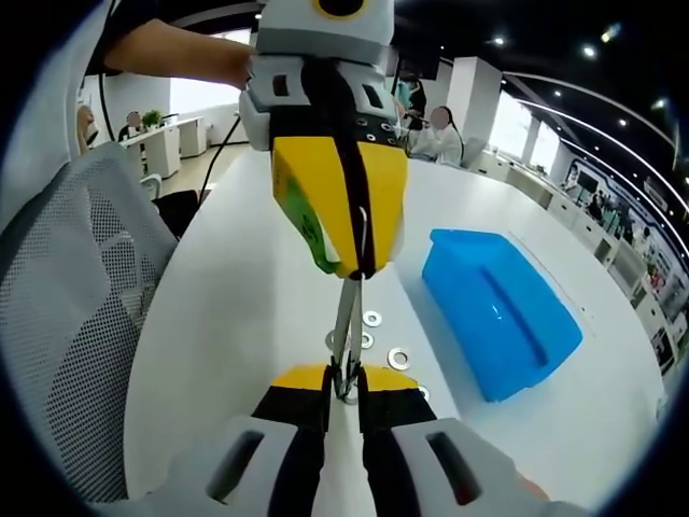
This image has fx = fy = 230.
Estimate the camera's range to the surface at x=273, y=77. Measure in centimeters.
7.7 cm
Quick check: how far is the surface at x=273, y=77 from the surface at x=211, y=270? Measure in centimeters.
18.3 cm
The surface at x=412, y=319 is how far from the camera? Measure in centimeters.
18.9 cm
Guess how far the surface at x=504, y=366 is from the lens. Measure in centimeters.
11.9 cm
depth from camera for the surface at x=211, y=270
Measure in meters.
0.197 m
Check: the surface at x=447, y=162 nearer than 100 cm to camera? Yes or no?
no
